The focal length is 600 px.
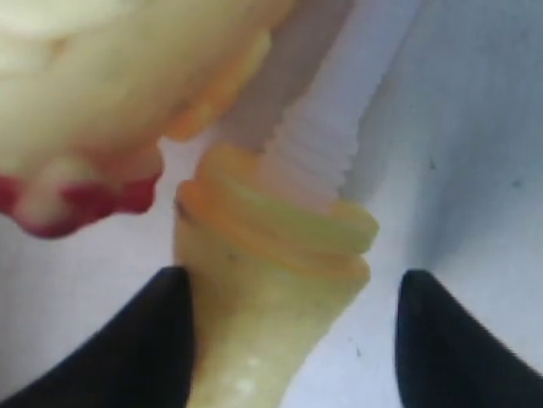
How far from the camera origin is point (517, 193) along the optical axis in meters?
0.133

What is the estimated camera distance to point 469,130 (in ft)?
0.431

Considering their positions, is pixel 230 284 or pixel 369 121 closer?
pixel 230 284

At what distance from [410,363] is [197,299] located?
1.56 inches

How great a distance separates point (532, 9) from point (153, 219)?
0.317 feet

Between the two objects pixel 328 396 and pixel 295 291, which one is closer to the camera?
pixel 295 291

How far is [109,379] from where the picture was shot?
3.18 inches

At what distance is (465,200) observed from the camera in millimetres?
134

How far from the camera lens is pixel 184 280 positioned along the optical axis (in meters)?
0.112

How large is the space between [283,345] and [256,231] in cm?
2.1

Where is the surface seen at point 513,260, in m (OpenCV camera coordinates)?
(0.054, 0.013, 0.136)

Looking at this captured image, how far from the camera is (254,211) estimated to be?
0.333ft

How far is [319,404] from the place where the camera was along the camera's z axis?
147 millimetres

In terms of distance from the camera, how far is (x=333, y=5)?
0.130m

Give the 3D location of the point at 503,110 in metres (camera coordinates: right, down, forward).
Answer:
(0.051, -0.020, 0.130)

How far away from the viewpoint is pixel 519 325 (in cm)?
13.8

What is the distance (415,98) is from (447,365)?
0.206ft

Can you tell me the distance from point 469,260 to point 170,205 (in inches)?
2.75

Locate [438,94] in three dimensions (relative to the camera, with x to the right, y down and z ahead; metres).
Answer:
(0.037, -0.024, 0.130)

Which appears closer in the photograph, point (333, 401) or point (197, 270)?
point (197, 270)

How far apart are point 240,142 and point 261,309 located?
47mm
